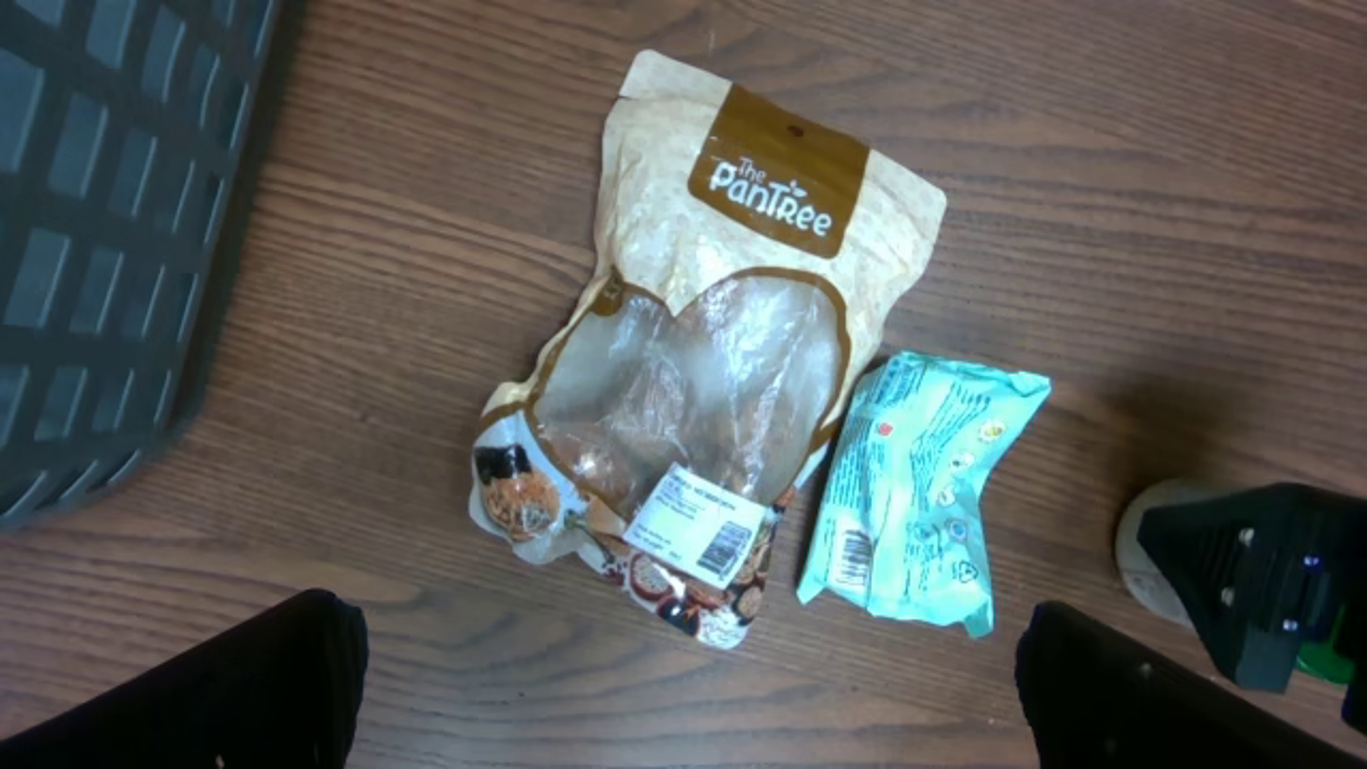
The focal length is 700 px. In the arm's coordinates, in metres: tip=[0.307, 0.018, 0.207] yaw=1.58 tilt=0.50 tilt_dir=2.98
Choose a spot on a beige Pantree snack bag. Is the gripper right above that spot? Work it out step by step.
Beige Pantree snack bag: at (648, 449)
Spot straight below the gripper: (639, 487)
Offset right in the image ≈ 0.003 m
Offset up in the image ≈ 0.016 m
Image right, in the arm's axes = (cos(yaw), sin(yaw)) = (cos(1.58), sin(1.58)) = (-0.009, 1.000)
Image up, in the arm's axes = (-sin(yaw), cos(yaw)) = (-1.000, -0.009)
Move = offset right × image right + offset up × image up = 0.003 × (-0.009, 1.000) + 0.016 × (-1.000, -0.009) = (-0.016, 0.003) m
Target = tip + move = (0.307, 0.018) + (-0.016, 0.003) = (0.291, 0.021) m
Length of the move = √((-0.016)² + 0.003²) = 0.016 m
Lined up (within 0.02 m)? 0.016 < 0.02, so yes
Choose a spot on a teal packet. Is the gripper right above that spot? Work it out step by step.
Teal packet: at (943, 413)
Spot straight below the gripper: (639, 487)
Offset right in the image ≈ 0.124 m
Offset up in the image ≈ 0.031 m
Image right, in the arm's axes = (cos(yaw), sin(yaw)) = (cos(1.58), sin(1.58)) = (-0.009, 1.000)
Image up, in the arm's axes = (-sin(yaw), cos(yaw)) = (-1.000, -0.009)
Move = offset right × image right + offset up × image up = 0.124 × (-0.009, 1.000) + 0.031 × (-1.000, -0.009) = (-0.032, 0.124) m
Target = tip + move = (0.307, 0.018) + (-0.032, 0.124) = (0.275, 0.142) m
Length of the move = √((-0.032)² + 0.124²) = 0.128 m
Lined up (within 0.02 m)? 0.128 ≥ 0.02, so no
